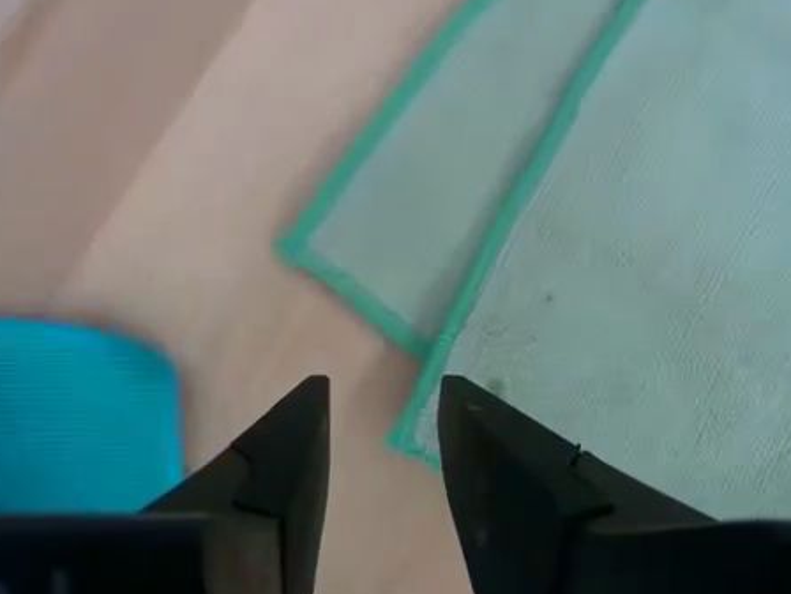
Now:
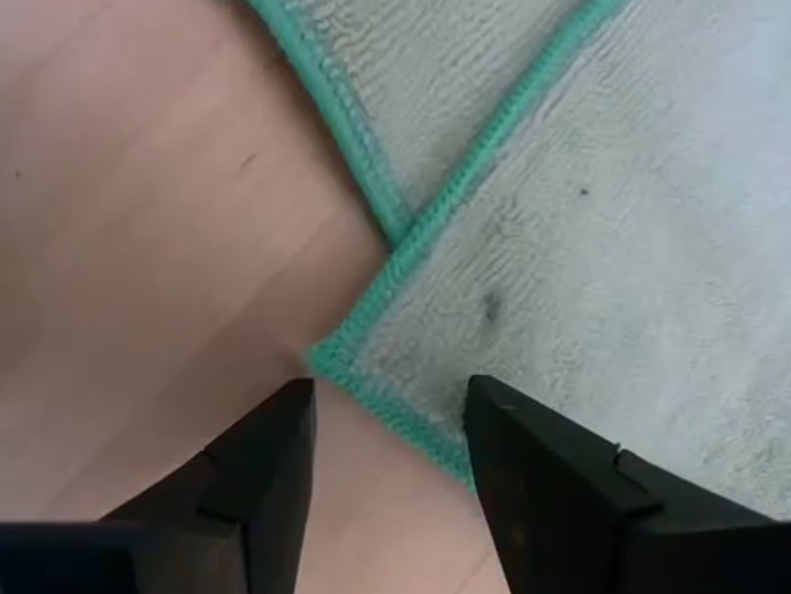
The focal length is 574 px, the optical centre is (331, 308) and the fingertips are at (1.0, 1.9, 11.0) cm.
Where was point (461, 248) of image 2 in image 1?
[466, 354]
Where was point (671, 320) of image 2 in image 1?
[666, 376]
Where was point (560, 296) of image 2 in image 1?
[554, 371]
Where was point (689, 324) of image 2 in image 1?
[686, 377]
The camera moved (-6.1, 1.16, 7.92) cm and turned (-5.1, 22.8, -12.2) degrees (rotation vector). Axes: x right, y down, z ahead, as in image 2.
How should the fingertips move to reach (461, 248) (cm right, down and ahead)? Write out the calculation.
Same point in image 1: (466, 354)
Lens distortion: small
With the camera's turn undone = (466, 354) rotated by (5.1, -22.8, 12.2) degrees = (229, 305)
Disparity in x = 229 - 461 = -232 px
Pixels from centre = 229 - 331 = -102 px
Depth = (focal length × move right - pixels from centre × move ahead) / disparity = (574 × (-6.1) - (-102) × 7.92) / (-232) = (-3501.4 - (-807.84)) / (-232) = -2693.56 / (-232) = 11.6 cm
Right of the camera = (x - centre x) × depth / focal length = (461 - 331) × 11.6 / 574 = 2.6 cm
Down from the camera = (y - centre y) × depth / focal length = (248 - 308) × 11.6 / 574 = -1.2 cm
Offset = (right, down, depth) - fingertips = (2.6, -1.2, 11.6) - (1.0, 1.9, 11.0) = (1.6, -3.1, 0.6) cm
Between the fingers? no
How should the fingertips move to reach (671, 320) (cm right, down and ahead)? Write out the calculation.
Same point in image 1: (666, 376)
Lens distortion: small
With the camera's turn undone = (666, 376) rotated by (5.1, -22.8, 12.2) degrees = (393, 357)
Disparity in x = 393 - 671 = -278 px
Pixels from centre = 393 - 331 = 62 px
Depth = (focal length × move right - pixels from centre × move ahead) / disparity = (574 × (-6.1) - 62 × 7.92) / (-278) = (-3501.4 - 491.04) / (-278) = -3992.44 / (-278) = 14.4 cm
Right of the camera = (x - centre x) × depth / focal length = (671 - 331) × 14.4 / 574 = 8.5 cm
Down from the camera = (y - centre y) × depth / focal length = (320 - 308) × 14.4 / 574 = 0.3 cm
Offset = (right, down, depth) - fingertips = (8.5, 0.3, 14.4) - (1.0, 1.9, 11.0) = (7.5, -1.6, 3.4) cm
Between the fingers? no
